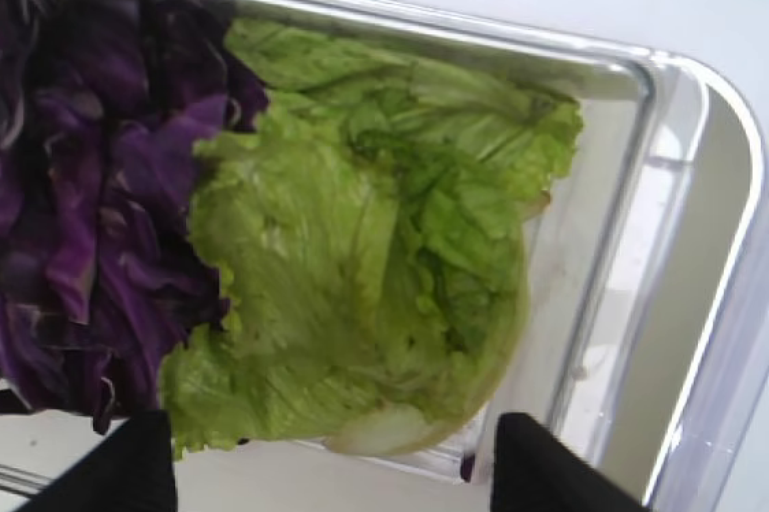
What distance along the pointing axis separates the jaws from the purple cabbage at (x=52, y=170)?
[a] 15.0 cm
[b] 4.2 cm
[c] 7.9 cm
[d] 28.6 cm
[c]
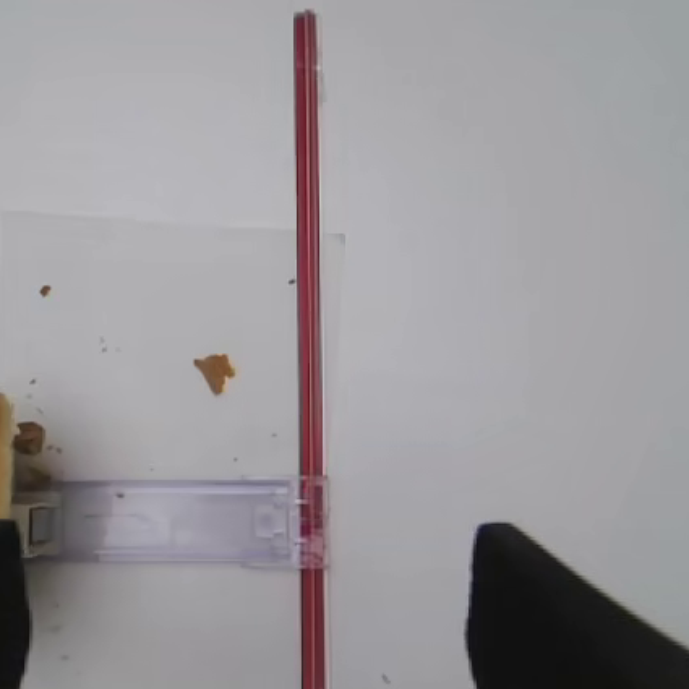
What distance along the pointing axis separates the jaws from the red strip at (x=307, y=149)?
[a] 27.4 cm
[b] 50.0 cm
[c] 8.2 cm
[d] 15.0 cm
[a]
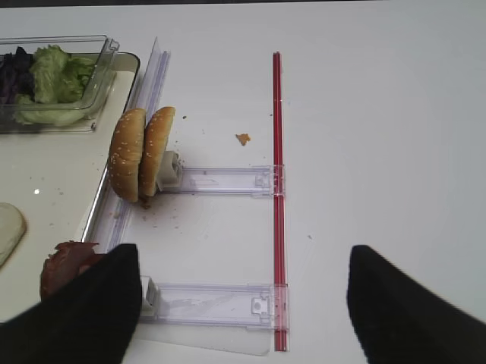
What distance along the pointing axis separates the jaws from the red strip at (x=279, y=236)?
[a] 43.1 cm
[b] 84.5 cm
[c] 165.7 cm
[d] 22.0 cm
[d]
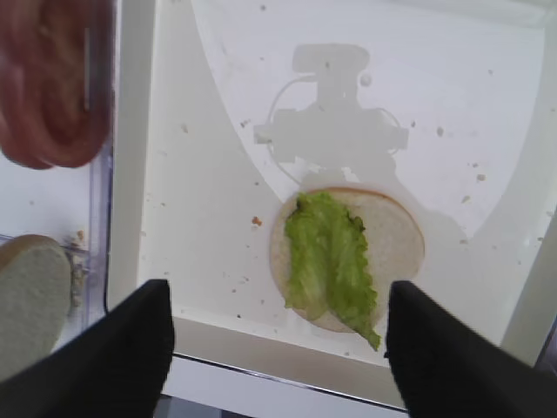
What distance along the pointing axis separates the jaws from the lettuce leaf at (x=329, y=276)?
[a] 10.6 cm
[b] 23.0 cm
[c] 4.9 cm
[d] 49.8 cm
[a]
